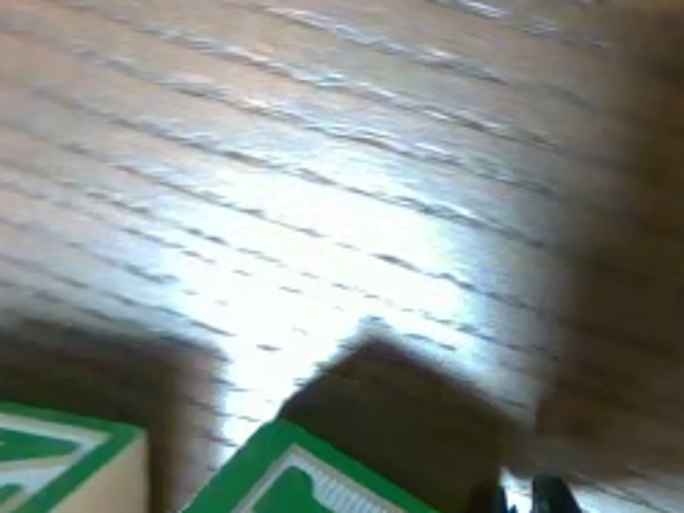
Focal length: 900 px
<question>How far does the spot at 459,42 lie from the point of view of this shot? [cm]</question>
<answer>9.4 centimeters</answer>
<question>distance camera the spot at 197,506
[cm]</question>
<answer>9.6 centimeters</answer>
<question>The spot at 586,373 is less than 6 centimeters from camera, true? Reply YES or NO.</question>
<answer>NO</answer>
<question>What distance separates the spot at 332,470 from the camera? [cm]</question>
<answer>10.7 centimeters</answer>
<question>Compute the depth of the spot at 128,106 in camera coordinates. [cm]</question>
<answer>10.9 centimeters</answer>
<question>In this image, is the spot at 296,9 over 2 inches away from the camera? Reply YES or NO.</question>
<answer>YES</answer>
